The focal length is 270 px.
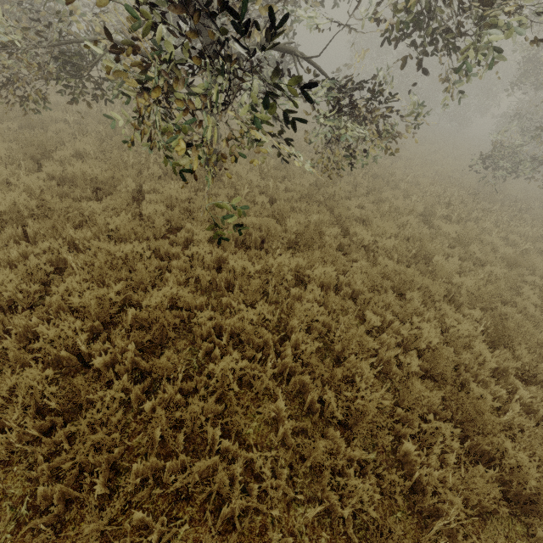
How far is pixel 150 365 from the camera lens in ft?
12.1

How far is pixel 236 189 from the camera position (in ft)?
27.5

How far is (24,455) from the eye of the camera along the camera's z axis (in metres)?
2.85

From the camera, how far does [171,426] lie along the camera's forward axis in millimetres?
3275

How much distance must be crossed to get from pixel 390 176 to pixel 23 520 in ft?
45.1

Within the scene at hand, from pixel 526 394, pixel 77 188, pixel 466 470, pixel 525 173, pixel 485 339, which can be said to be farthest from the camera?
pixel 525 173

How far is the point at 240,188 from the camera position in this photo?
7.72m

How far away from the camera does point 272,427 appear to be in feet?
11.7

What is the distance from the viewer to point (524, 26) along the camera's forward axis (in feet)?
14.7

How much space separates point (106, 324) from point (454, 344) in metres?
6.19

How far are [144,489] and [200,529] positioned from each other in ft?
2.30

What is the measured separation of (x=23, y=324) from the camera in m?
3.63

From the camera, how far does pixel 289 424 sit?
10.8ft

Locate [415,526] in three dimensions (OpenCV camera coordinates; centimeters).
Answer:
(160, 284, 303)

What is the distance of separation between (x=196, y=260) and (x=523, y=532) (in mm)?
5968

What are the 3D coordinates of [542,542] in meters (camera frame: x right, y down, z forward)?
(3.13, 3.13, 3.14)

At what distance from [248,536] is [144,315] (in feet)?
9.24

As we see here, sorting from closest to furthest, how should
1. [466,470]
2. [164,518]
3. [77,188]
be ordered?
[164,518] < [466,470] < [77,188]

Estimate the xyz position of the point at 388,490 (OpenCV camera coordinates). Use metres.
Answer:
(1.42, 2.66, 3.29)

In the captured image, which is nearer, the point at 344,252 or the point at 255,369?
the point at 255,369

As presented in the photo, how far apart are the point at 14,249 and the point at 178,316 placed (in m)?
2.84

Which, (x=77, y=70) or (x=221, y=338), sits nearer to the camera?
(x=221, y=338)

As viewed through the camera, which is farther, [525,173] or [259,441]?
[525,173]
